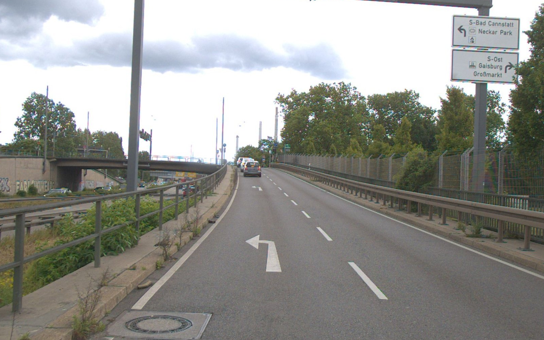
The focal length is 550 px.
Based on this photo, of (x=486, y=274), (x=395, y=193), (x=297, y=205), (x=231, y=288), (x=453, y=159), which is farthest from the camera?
(x=297, y=205)

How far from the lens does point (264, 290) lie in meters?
7.44

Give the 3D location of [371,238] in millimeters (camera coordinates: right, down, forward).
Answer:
(2491, 1638, 13586)

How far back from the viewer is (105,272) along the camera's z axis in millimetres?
7819

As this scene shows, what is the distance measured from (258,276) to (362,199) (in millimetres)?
20033

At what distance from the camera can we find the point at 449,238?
13.8 m

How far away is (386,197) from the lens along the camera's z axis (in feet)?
80.5

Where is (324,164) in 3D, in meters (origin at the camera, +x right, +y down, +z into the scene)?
(4.85, -0.47, 50.58)

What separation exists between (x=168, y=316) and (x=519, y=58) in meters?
15.3

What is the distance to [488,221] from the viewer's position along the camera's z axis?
48.9 ft

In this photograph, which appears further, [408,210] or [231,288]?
[408,210]

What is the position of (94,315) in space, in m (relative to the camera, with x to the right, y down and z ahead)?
(-1.68, 1.32, 5.24)

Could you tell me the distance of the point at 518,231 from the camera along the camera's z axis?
43.1 ft

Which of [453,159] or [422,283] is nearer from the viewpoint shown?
[422,283]

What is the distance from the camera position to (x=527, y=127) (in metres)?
13.0

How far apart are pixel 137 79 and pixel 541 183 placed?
11860 millimetres

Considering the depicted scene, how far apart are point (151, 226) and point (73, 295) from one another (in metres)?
8.56

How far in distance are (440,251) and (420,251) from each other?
433mm

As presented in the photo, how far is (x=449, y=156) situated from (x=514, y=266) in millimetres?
11207

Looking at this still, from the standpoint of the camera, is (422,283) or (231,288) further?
(422,283)

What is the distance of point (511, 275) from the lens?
8.94 metres

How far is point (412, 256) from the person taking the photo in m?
10.6

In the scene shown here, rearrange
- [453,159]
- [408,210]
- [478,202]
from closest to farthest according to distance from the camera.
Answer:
[478,202] < [453,159] < [408,210]
